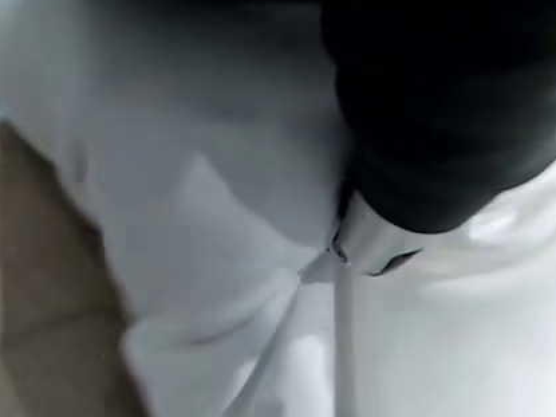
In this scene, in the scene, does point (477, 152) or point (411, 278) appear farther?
point (411, 278)

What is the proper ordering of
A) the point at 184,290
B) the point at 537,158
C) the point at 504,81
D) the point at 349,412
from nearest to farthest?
the point at 504,81
the point at 537,158
the point at 349,412
the point at 184,290

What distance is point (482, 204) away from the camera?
9.5 cm

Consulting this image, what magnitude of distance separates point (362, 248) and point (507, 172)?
3.9cm

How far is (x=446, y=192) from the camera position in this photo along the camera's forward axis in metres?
0.090

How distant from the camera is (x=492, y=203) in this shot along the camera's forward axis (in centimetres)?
10.8

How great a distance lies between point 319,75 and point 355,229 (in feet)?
0.139

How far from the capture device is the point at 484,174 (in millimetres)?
86

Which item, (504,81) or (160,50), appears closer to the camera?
(504,81)

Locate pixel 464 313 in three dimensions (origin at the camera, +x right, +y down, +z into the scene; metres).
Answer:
(0.056, 0.031, 0.118)

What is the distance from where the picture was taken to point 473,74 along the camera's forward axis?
0.226 ft

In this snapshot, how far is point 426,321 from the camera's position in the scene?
0.119 metres

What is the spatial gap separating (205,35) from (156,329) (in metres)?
0.087

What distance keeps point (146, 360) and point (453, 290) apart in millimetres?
99

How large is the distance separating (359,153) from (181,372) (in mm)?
80

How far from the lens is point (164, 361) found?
11.9cm

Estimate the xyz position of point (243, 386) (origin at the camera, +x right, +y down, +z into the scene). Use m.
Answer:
(-0.010, 0.051, 0.112)

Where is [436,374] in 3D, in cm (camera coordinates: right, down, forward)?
(4.8, 5.0, 11.6)

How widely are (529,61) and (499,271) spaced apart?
0.234 ft

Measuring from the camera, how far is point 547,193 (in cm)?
11.2

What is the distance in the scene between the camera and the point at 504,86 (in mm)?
69

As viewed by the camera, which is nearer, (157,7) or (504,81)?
(504,81)

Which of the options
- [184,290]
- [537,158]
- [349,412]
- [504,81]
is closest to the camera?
[504,81]
